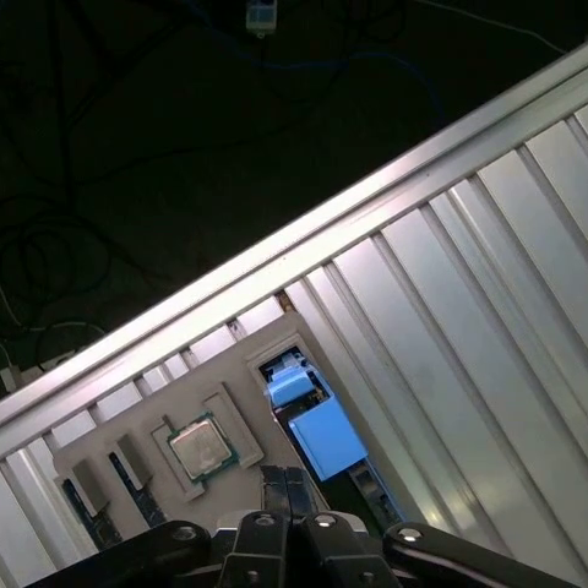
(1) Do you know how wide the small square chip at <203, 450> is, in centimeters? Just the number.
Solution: 3.4
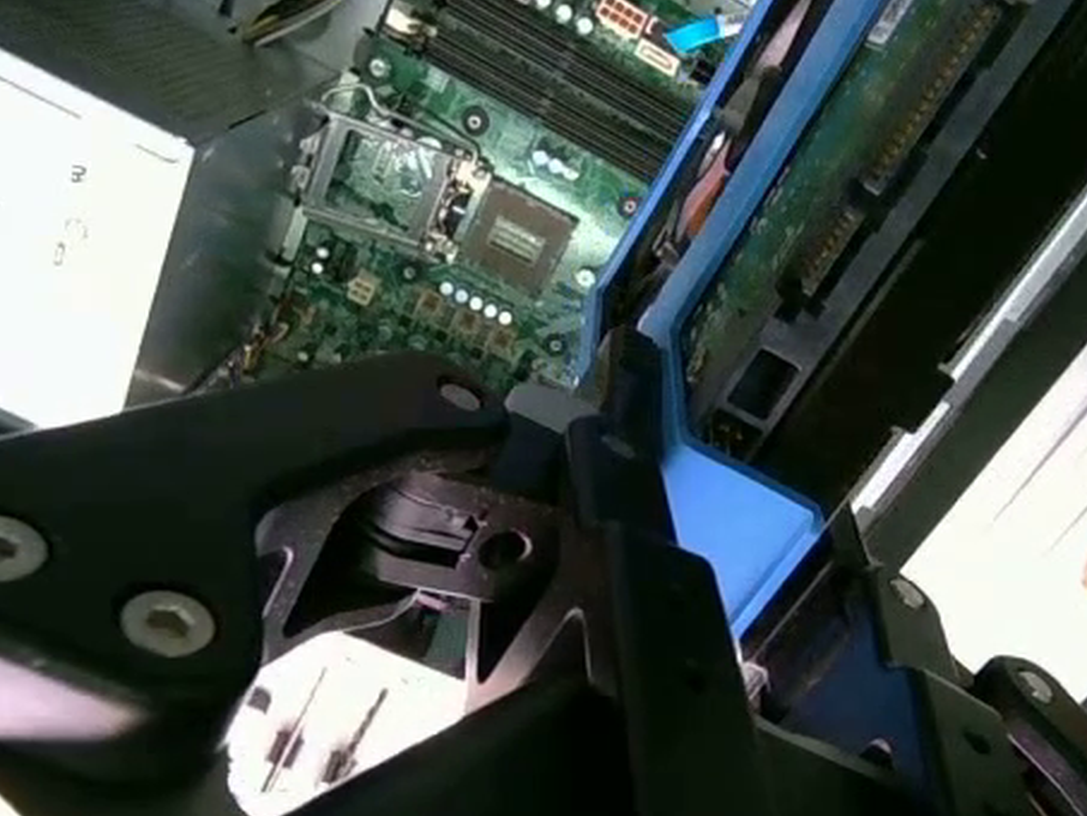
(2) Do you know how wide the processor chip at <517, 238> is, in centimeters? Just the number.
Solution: 4.0
